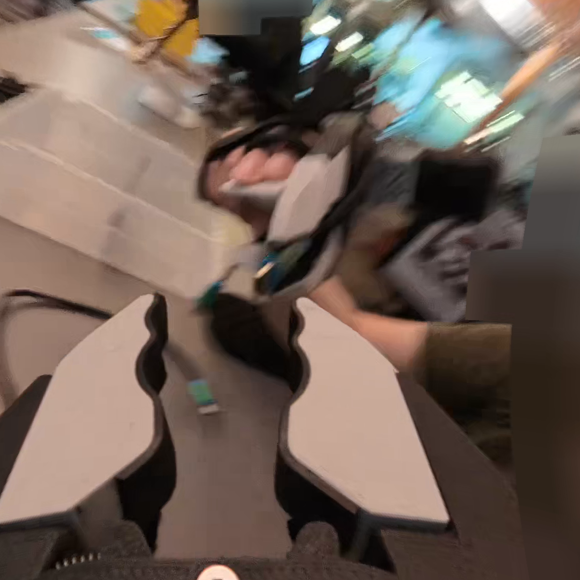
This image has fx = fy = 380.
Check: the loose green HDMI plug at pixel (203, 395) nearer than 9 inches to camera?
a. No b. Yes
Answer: a
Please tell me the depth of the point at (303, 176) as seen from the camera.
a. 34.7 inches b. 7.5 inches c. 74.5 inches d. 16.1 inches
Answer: b
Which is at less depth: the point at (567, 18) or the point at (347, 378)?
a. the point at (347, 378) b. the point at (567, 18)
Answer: a
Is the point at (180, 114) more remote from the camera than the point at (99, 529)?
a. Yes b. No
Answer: a
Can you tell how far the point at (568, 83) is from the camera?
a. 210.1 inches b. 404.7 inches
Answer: a
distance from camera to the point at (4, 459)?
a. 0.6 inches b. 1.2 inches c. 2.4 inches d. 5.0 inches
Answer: c
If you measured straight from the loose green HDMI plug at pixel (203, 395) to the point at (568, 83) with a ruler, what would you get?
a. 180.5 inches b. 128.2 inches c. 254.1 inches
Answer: c
